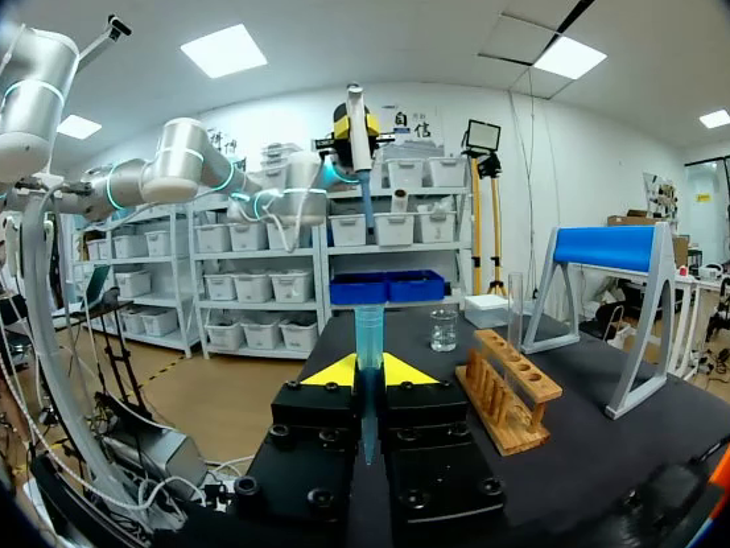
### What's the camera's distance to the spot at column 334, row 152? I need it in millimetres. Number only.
503

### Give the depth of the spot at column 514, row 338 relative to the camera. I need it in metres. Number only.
0.333

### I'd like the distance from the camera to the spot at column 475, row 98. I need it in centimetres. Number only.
232.8

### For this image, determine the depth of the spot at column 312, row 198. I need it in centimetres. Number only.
59.3

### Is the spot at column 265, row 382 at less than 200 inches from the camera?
Yes

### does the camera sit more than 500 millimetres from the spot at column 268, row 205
Yes

